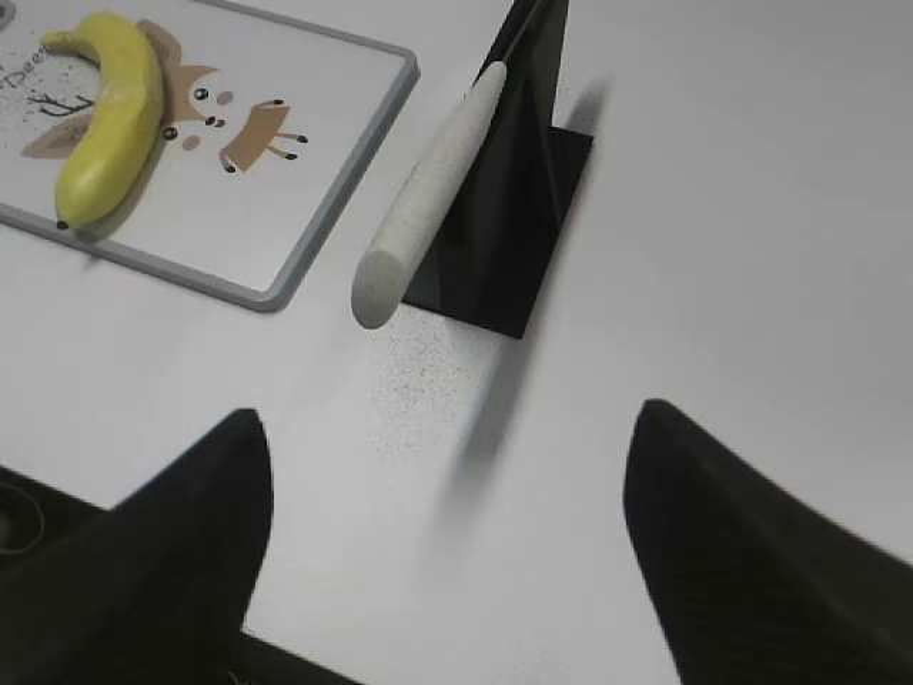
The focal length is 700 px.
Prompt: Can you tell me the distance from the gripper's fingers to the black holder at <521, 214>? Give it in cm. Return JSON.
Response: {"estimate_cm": 31.1}

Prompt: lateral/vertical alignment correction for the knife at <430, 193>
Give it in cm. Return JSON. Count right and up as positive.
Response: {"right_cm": -0.5, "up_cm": 0.8}

